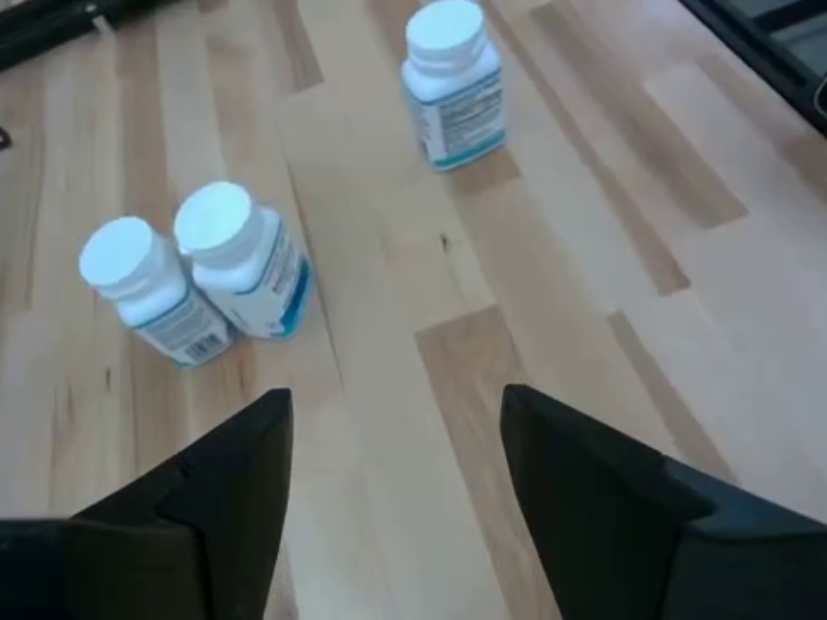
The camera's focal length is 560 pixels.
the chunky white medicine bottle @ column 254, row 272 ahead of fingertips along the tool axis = 160 mm
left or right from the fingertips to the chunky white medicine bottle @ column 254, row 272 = left
